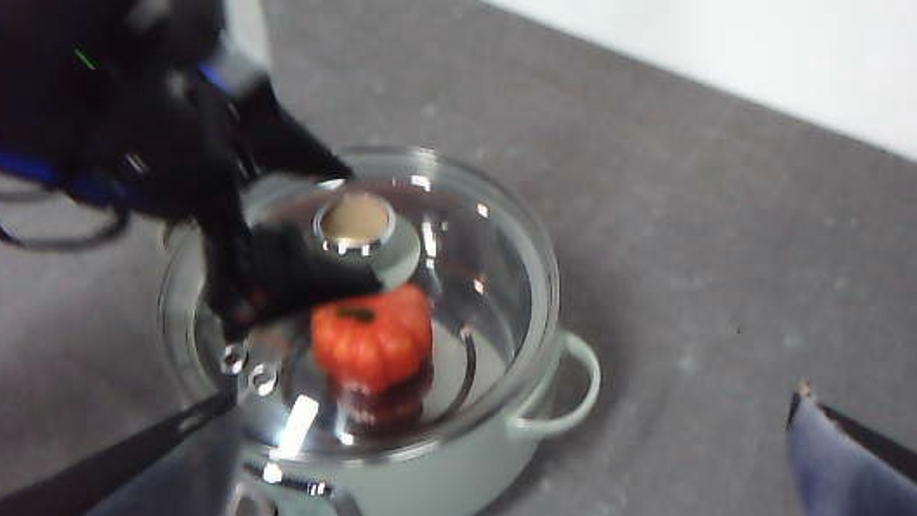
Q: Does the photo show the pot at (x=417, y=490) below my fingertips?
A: Yes.
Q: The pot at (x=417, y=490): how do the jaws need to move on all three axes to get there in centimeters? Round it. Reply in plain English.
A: 6 cm left, 21 cm down and 25 cm forward, relative to the hand.
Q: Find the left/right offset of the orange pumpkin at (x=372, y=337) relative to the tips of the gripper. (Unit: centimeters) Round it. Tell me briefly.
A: From here, 9 cm left.
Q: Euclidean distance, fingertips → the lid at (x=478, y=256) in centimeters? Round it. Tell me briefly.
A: The fingertips are 42 cm from the lid at (x=478, y=256).
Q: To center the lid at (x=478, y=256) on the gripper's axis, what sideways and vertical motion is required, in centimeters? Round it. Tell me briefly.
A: Move the gripper 3 cm left and 13 cm down.
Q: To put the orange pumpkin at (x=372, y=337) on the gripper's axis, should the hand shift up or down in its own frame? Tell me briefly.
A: Move the gripper down.
